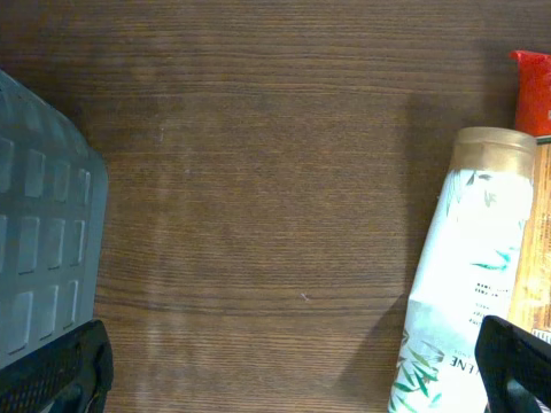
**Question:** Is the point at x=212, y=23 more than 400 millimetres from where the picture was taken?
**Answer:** No

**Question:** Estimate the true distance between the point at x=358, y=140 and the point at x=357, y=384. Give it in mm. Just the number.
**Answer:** 174

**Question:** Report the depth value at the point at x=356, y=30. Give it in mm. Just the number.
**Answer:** 280

